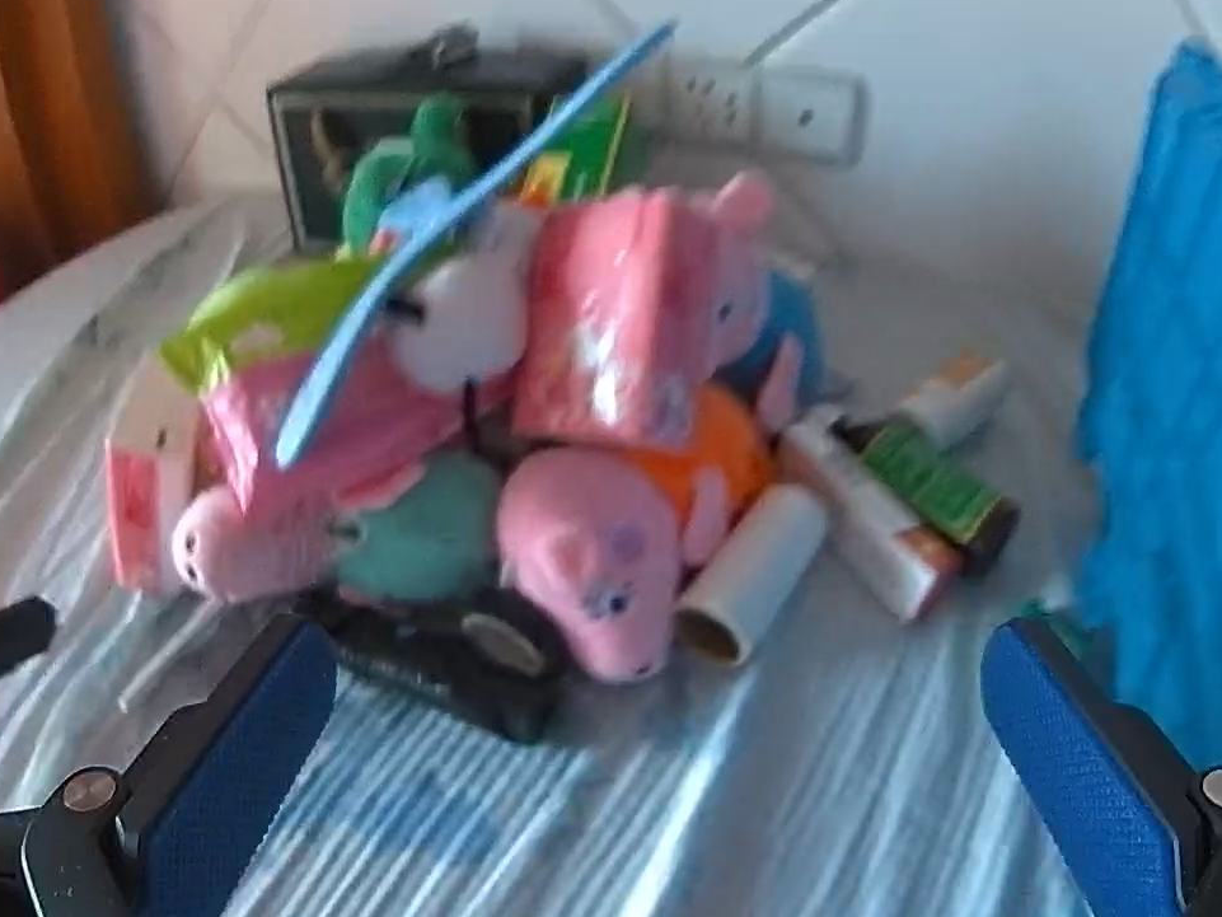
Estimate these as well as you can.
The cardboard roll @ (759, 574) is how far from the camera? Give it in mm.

382 mm

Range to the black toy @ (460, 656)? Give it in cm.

34.8 cm

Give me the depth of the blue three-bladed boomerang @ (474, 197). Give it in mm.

354 mm

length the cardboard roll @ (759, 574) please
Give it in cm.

10.3 cm

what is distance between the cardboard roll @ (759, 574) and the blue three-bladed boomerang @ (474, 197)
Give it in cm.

22.9 cm

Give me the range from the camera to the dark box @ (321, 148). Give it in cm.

60.5 cm

